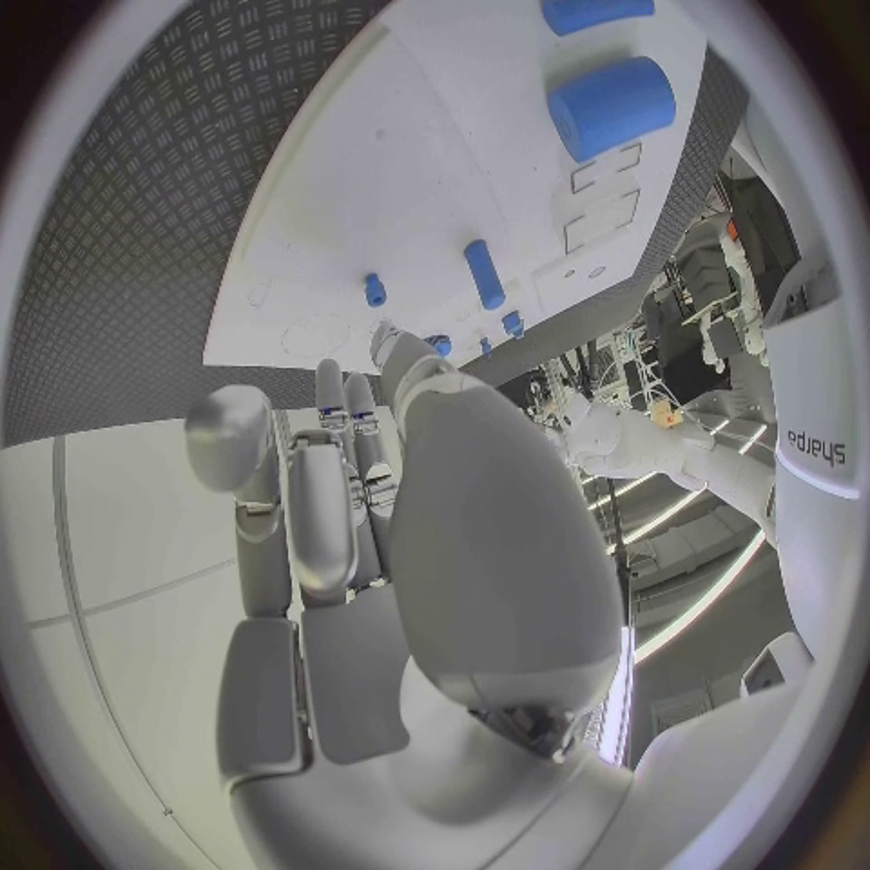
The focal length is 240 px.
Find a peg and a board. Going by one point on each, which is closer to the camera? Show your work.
Peg: at (486, 272), depth: about 14.1 cm
Board: at (419, 164), depth: about 9.1 cm
Compare the depths: 9.1 < 14.1
Closer to the camera: board
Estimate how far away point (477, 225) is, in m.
0.140
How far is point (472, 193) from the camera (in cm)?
11.5
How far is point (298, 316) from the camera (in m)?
0.165
